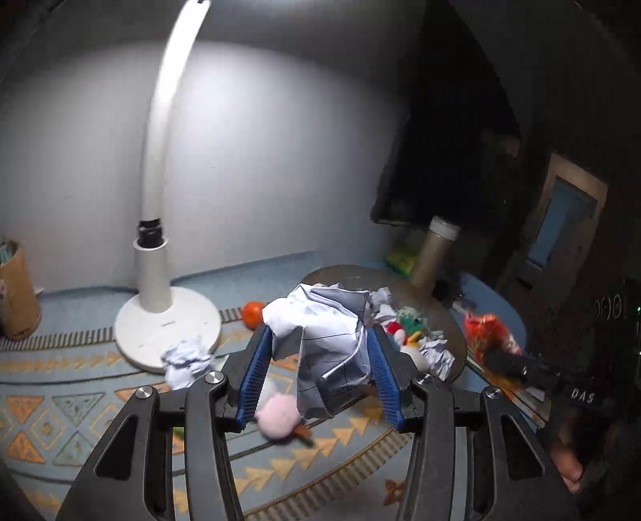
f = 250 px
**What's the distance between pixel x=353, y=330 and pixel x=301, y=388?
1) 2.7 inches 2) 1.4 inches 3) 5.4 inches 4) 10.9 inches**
2

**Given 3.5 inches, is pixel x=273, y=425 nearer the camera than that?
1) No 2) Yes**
1

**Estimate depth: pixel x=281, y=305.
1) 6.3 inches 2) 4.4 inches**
2

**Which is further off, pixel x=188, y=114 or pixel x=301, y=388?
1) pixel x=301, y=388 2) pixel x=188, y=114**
2

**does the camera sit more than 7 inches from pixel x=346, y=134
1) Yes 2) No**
1

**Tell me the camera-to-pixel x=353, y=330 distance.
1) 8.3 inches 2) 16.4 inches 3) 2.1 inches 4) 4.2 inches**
4

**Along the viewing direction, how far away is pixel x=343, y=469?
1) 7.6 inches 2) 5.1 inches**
1

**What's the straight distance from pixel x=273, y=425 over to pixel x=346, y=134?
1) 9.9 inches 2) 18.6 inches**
2

